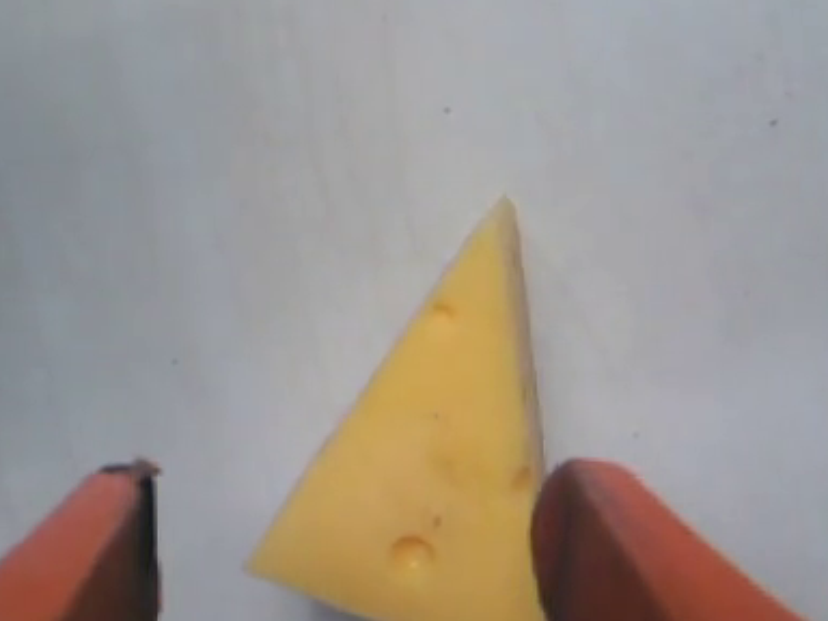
### Am I, at my fingertips, closer than 3 cm to the cheese located at (434, 456)?
[A] No
[B] Yes
[A]

